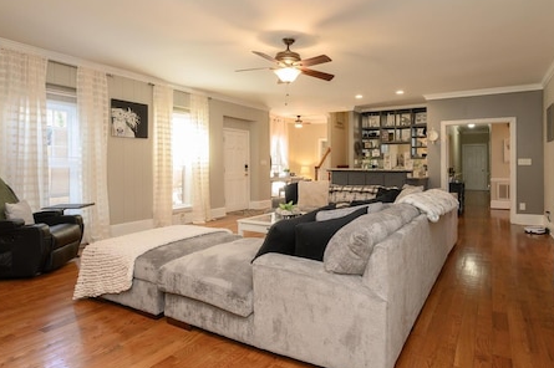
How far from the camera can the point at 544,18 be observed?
2829 millimetres

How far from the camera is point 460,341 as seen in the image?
209 centimetres

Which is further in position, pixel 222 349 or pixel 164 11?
pixel 164 11

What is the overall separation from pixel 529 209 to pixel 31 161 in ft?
25.0

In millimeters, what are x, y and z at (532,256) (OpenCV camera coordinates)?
(3056, 874, 3703)

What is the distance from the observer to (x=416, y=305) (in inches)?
89.8

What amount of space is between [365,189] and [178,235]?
129 inches

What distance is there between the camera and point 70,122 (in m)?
5.08

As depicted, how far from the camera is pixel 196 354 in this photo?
2162 mm

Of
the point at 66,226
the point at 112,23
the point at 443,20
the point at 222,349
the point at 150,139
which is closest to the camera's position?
the point at 222,349

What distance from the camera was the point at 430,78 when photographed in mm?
5198

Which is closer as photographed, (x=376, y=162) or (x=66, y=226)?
(x=66, y=226)

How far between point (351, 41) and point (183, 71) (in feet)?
9.09

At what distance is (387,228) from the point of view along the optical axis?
195 cm

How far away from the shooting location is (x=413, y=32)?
10.9 feet

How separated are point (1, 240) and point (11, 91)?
1.81 meters

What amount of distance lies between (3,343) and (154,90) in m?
4.33

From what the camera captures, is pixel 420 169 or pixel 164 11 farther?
pixel 420 169

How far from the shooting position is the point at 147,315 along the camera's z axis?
2734 millimetres

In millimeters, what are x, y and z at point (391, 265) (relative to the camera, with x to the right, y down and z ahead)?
(595, 415, 1689)

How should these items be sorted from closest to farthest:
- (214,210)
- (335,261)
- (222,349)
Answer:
(335,261), (222,349), (214,210)

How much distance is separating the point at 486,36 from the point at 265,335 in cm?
368

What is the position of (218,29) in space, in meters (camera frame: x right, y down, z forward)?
(-0.58, -1.60, 3.48)
